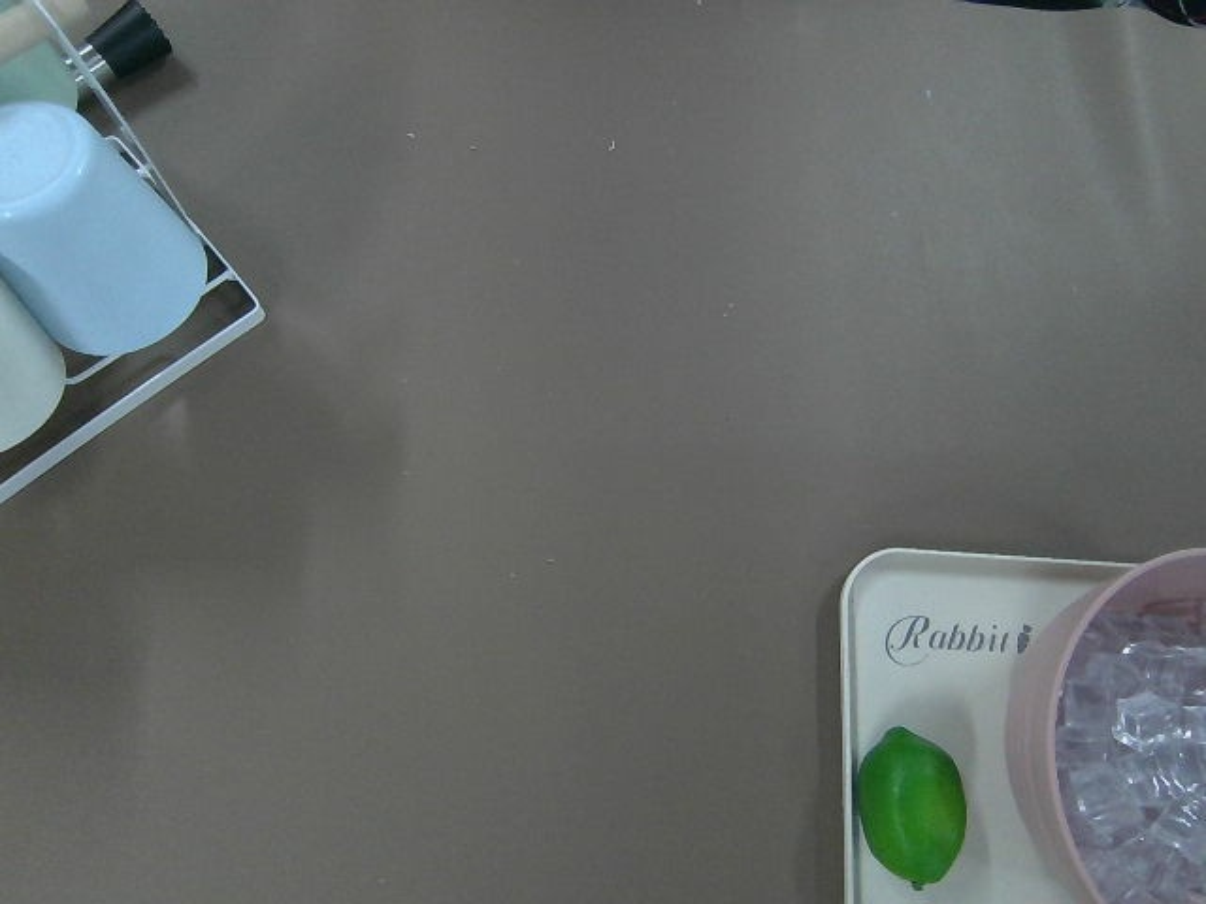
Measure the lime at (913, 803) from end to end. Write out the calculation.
Actual size ~ 6.2 cm
Edges: (876, 858), (949, 753)
Size in the image = sqrt((949 - 876)**2 + (858 - 753)**2) = 128 px
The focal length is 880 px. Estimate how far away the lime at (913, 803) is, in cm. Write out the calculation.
Distance from the camera = focal length * actual size / size in the image = 880 * 6.2 / 128 = 42.6 cm
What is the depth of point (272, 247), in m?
0.486
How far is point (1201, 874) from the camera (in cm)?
40.9
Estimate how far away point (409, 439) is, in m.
0.472
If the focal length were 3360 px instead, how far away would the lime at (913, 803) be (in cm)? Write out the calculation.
Distance from the camera = focal length * actual size / size in the image = 3360 * 6.2 / 128 = 162.8 cm
